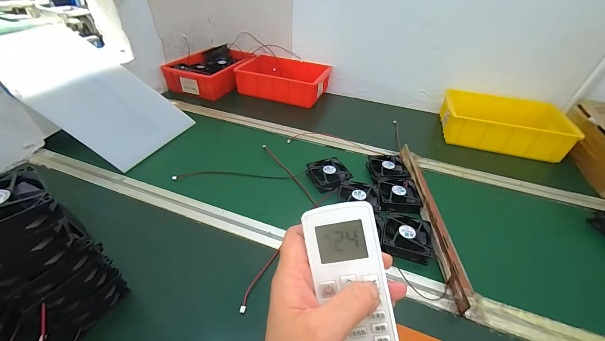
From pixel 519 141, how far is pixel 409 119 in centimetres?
34.7

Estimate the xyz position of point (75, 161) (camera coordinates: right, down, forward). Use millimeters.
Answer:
(-541, -20, 638)

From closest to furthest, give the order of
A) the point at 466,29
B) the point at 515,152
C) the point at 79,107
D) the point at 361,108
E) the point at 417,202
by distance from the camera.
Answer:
the point at 417,202, the point at 79,107, the point at 515,152, the point at 466,29, the point at 361,108

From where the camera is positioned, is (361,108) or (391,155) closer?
(391,155)

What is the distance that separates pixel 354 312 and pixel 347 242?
0.05 meters

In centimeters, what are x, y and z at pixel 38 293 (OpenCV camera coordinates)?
(-28.0, 13.1, 28.5)

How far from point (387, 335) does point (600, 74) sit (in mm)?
949

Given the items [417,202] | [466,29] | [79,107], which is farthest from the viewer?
[466,29]

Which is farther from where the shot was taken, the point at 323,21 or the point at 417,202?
the point at 323,21

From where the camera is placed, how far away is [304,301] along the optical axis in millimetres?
185

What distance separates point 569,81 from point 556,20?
0.572ft

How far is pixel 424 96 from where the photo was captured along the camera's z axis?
91.1cm

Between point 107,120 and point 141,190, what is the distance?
25.4 centimetres

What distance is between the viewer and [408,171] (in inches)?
23.99

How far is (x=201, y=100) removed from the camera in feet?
2.98

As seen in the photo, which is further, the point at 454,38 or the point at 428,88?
the point at 428,88

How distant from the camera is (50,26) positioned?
2.287ft

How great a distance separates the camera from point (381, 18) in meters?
0.84

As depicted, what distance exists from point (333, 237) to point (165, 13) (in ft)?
3.15

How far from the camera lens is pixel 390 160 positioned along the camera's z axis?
63.4 cm

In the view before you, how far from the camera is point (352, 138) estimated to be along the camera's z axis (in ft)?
3.38

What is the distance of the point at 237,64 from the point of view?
3.085 feet

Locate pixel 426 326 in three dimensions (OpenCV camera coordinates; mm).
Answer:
(199, 250, 430)
